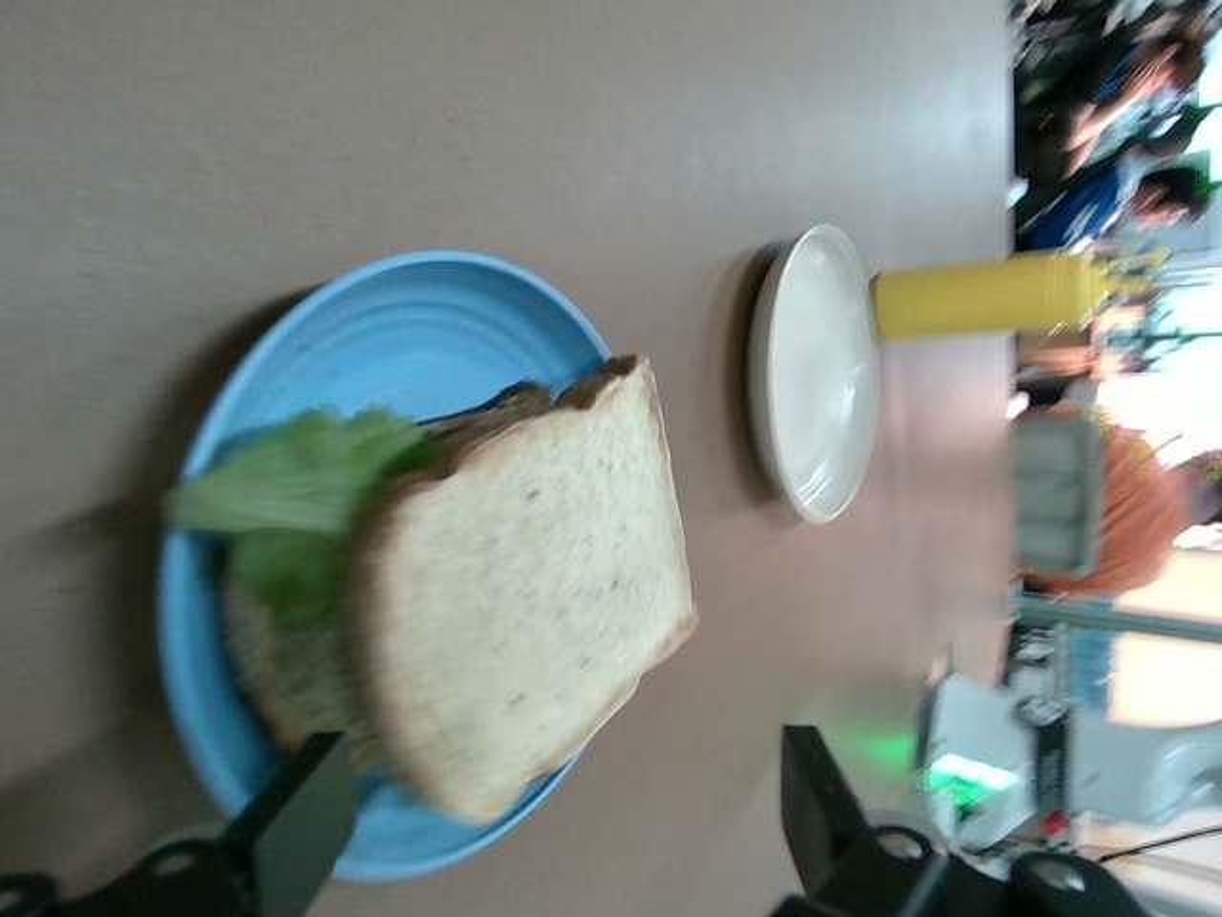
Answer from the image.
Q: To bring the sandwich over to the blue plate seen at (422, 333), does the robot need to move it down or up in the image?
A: Up.
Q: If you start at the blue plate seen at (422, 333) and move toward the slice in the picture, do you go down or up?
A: Down.
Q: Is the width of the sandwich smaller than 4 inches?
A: No.
